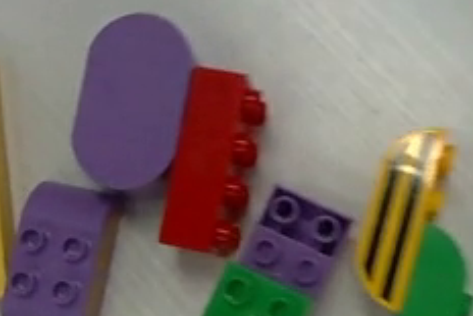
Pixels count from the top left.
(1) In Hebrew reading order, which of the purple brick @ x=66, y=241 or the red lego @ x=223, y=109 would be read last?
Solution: the purple brick
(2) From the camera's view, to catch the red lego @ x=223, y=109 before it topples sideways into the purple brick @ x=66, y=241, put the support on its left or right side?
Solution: left
